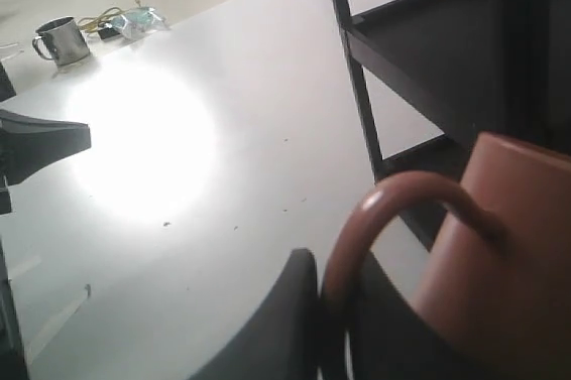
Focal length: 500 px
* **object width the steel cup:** 4 inches
